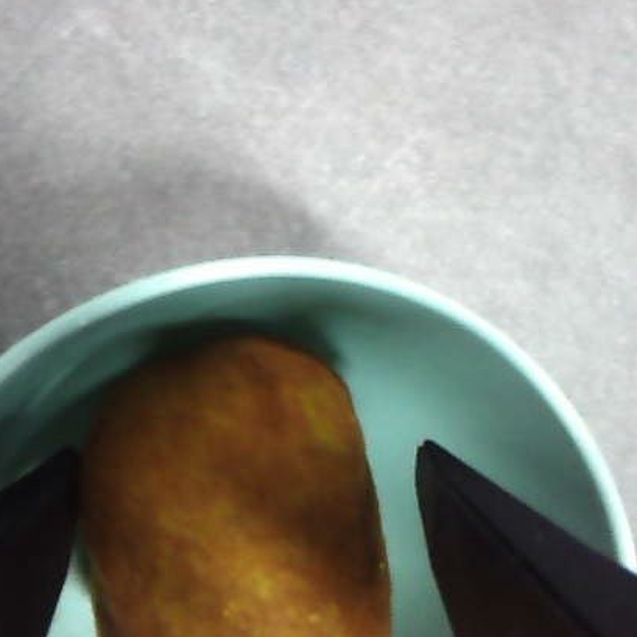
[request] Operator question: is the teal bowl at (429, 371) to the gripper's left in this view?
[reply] Nope
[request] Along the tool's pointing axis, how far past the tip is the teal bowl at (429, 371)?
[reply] Roughly 1.1 centimetres ahead of the tips.
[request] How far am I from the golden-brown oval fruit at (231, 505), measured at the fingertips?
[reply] Around 1.8 centimetres, I'd say.
